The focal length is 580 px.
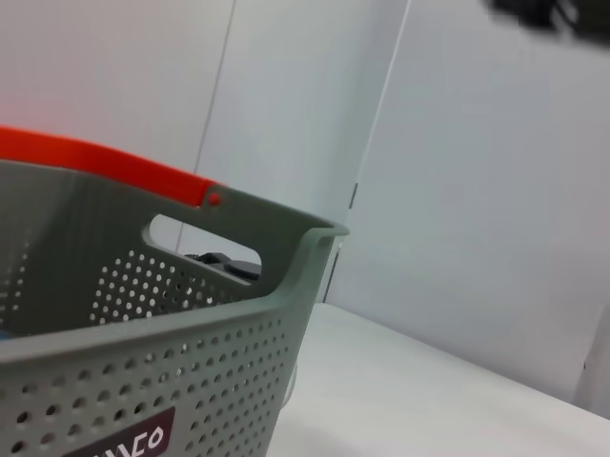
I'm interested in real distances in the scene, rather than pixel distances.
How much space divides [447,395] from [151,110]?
0.46 m

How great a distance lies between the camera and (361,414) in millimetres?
578

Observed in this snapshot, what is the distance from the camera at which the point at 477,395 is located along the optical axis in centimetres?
72.4

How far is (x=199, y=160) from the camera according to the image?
61.5cm

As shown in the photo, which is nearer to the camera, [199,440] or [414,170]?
[199,440]

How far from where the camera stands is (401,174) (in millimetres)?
916

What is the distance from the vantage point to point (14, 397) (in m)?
0.18

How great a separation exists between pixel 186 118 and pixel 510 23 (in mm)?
524

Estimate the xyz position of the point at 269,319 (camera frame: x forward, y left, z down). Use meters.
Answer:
(0.303, 0.015, 0.046)

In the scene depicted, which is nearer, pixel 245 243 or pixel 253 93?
pixel 245 243

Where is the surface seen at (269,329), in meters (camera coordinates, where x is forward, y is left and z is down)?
(0.309, 0.016, 0.052)

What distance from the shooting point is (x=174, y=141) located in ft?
1.90

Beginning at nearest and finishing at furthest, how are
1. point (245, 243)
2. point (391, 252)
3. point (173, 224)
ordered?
1. point (245, 243)
2. point (173, 224)
3. point (391, 252)

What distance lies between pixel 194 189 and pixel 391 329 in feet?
1.85

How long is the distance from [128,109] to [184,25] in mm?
99

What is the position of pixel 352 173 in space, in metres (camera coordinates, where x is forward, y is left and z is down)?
(0.925, -0.085, -0.094)

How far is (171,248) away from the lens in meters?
0.62

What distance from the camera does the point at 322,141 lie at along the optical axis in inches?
32.22

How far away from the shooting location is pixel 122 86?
507 mm

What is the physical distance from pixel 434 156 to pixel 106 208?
0.57 m

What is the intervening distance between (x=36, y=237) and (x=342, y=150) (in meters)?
0.52

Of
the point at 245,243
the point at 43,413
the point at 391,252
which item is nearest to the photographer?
the point at 43,413

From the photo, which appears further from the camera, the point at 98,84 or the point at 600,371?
the point at 600,371
